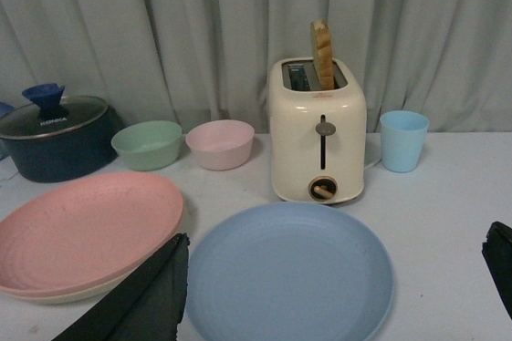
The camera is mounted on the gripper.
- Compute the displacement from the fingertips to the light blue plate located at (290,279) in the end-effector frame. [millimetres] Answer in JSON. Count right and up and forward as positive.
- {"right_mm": -11, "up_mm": -257, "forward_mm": 207}
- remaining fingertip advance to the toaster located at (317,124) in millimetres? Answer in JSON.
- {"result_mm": 332}
